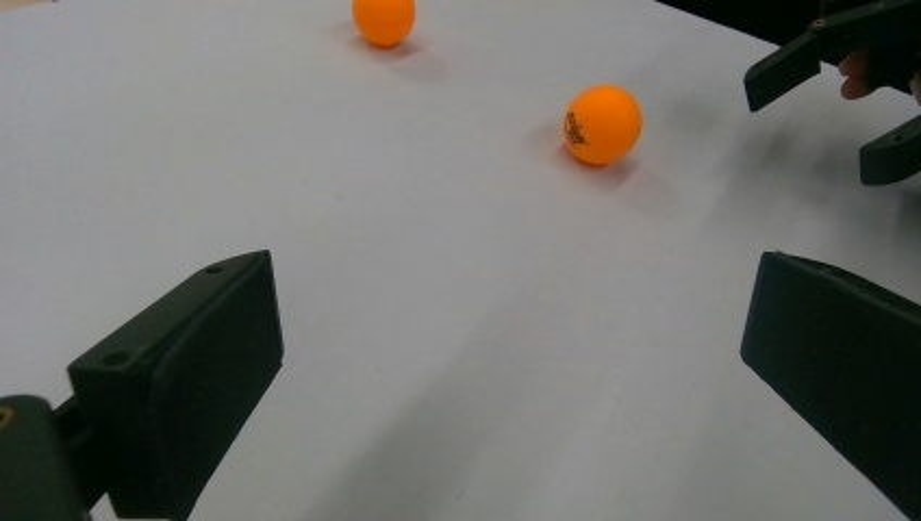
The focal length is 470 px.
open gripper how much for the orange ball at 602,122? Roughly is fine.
4 cm

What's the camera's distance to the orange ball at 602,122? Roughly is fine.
23 cm

